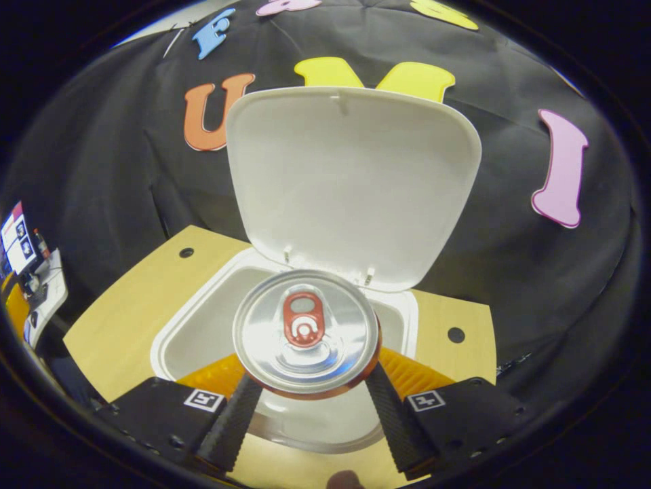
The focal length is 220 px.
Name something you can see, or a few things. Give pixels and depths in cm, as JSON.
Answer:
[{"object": "red pop can", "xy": [306, 333], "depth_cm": 9.1}, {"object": "raised lid", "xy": [349, 184], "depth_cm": 15.4}]

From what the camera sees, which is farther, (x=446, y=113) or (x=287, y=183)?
(x=287, y=183)

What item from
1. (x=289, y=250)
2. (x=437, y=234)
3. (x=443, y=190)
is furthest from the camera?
(x=289, y=250)

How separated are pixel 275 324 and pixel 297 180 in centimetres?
12.3

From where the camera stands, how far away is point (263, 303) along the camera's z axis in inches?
4.02

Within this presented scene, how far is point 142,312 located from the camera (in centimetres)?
39.5

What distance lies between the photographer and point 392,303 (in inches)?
7.94

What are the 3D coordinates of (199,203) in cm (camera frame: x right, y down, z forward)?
(-46.4, -17.7, 68.6)

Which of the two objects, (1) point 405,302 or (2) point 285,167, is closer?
(2) point 285,167

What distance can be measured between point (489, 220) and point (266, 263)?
1.503ft

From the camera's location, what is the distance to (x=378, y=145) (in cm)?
12.7

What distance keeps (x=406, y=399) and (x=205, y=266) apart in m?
0.651

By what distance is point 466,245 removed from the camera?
0.429 meters

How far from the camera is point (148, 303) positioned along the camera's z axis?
42.3 centimetres

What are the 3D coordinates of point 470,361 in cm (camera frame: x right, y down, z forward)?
(36.9, 32.4, 36.7)

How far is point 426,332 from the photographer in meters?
0.454

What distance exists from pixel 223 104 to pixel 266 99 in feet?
1.788

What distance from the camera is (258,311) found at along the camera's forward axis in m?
0.100
